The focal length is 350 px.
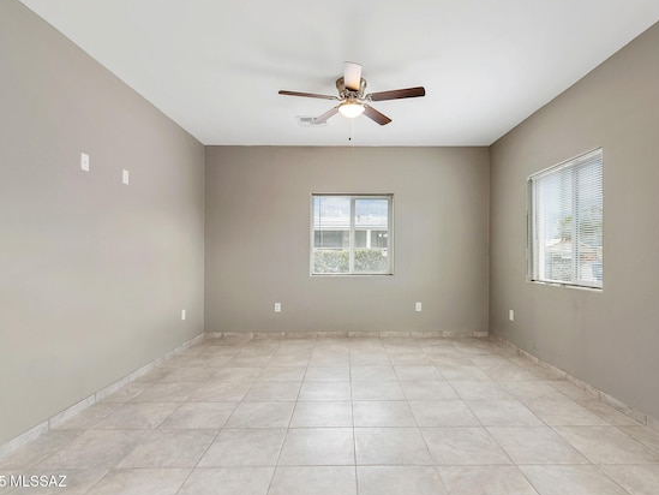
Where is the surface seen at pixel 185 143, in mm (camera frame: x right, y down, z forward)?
(-1793, -1298, 4483)

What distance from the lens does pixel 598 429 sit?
2240mm

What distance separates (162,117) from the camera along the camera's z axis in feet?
12.9

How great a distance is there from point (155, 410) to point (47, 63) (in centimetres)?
252

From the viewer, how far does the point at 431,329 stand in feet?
16.2

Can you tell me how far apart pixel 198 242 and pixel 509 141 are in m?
4.28

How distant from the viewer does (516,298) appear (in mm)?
4143

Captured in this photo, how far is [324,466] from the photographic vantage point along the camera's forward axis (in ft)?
6.29

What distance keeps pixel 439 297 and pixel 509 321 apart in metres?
0.96

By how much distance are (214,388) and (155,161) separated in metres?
2.38

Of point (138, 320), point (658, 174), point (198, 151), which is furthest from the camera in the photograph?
point (198, 151)

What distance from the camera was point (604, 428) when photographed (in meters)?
2.25

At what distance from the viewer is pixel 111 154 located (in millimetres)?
3056

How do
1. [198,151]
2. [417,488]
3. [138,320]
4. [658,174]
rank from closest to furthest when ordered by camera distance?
[417,488], [658,174], [138,320], [198,151]

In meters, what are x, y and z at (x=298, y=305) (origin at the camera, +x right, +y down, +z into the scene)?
(-0.43, 0.83, 5.01)

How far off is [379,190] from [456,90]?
1933mm

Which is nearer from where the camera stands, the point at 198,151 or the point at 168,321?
the point at 168,321

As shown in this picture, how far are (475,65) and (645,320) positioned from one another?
7.41ft

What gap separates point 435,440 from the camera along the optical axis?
216 cm

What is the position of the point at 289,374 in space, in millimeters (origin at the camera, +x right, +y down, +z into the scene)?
(-383, 1248, 3465)

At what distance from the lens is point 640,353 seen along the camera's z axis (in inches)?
92.0

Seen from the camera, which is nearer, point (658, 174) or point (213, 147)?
point (658, 174)

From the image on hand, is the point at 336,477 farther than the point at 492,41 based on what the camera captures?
No
